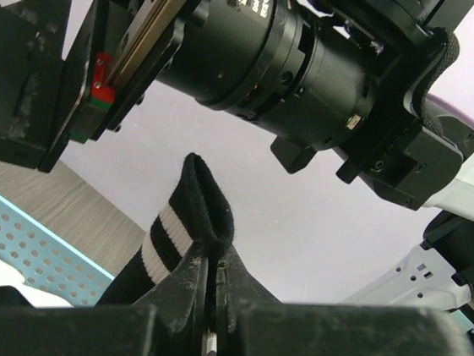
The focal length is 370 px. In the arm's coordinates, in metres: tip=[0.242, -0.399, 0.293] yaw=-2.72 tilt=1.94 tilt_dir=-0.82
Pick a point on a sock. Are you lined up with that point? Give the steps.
Sock: at (193, 221)
Going straight down, the gripper lands at: (210, 248)
Error right in the picture ~ -0.013 m
Error up in the picture ~ 0.001 m
Picture right, in the arm's axes = (cos(yaw), sin(yaw)) = (cos(-2.72), sin(-2.72)) = (-0.912, -0.409)
Picture up, in the arm's axes = (-sin(yaw), cos(yaw)) = (0.409, -0.912)
Move = error right * picture right + error up * picture up = -0.013 * (-0.912, -0.409) + 0.001 * (0.409, -0.912) = (0.012, 0.004) m
Goal = tip + move = (0.242, -0.399) + (0.012, 0.004) = (0.254, -0.395) m
Distance to move = sqrt(0.012**2 + 0.004**2) = 0.013 m
Lined up (within 0.02 m)? 0.013 < 0.02, so yes
